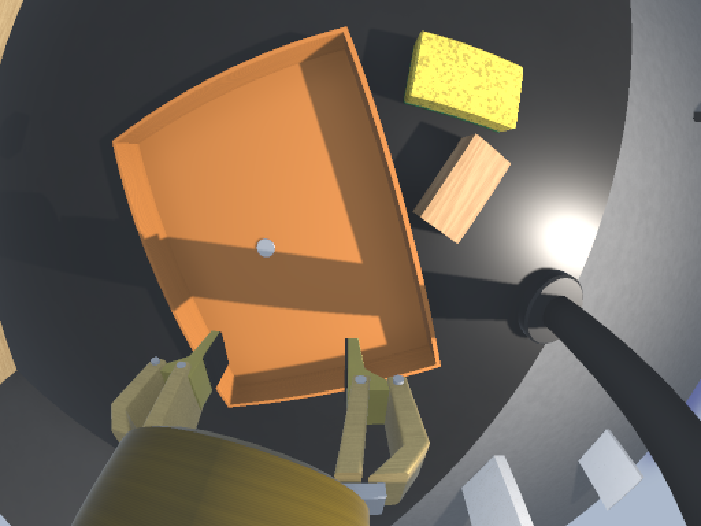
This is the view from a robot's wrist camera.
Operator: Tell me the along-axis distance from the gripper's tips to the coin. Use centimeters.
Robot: 14.2 centimetres
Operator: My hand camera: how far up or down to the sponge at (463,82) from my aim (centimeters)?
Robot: Up: 16.8 centimetres
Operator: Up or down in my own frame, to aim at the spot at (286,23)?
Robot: Up
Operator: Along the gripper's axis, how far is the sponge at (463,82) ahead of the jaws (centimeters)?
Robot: 11.2 centimetres
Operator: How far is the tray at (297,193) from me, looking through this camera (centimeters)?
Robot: 26.0 centimetres
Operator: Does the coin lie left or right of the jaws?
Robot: Left
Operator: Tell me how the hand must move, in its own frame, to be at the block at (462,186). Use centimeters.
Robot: Right: 12.9 centimetres, then up: 7.8 centimetres, then forward: 11.1 centimetres
